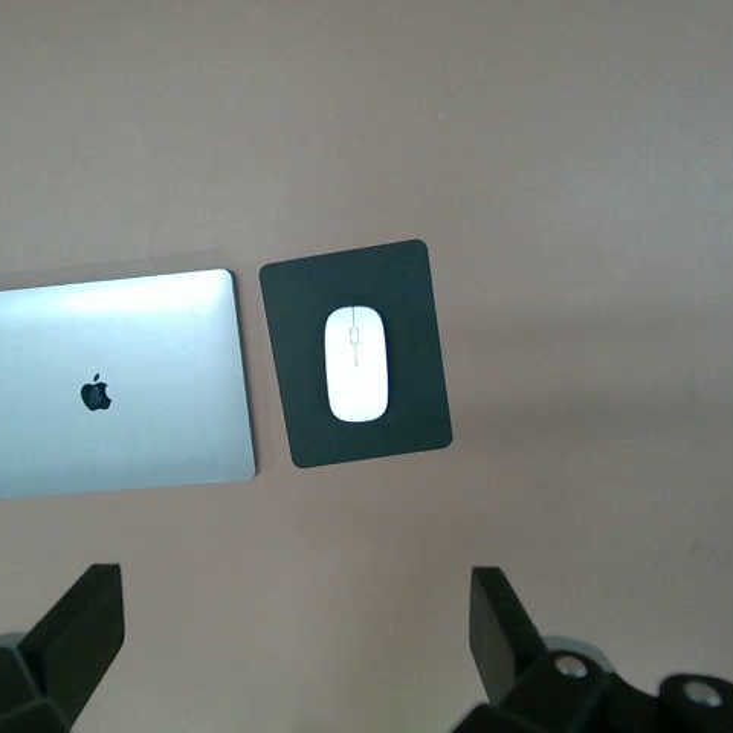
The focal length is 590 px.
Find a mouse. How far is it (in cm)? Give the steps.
Location: (356, 373)
Edges: (352, 305), (359, 421)
Span in the image = √((359 - 352)² + (421 - 305)²) = 116 px
Actual span ≈ 11.3 cm
Distance from the camera = focal length × actual span / span in the image = 590 × 11.3 / 116 = 57.5 cm
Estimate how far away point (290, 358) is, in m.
0.587
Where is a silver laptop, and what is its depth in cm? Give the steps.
Location: (92, 385)
Edges: (82, 284), (103, 489)
Span in the image = √((103 - 82)² + (489 - 284)²) = 206 px
Actual span ≈ 21.1 cm
Distance from the camera = focal length × actual span / span in the image = 590 × 21.1 / 206 = 60.4 cm
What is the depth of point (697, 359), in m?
0.579
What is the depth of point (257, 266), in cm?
57.4
